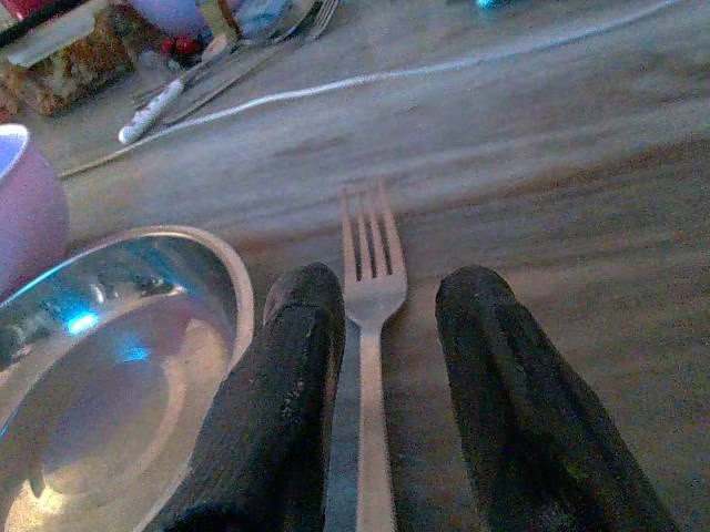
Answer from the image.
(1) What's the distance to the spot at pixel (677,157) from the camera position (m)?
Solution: That's 0.164 meters.
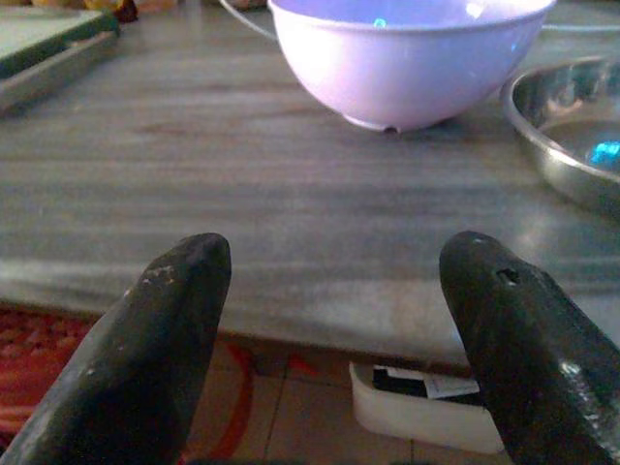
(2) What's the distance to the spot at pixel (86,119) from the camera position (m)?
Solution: That's 0.243 meters.
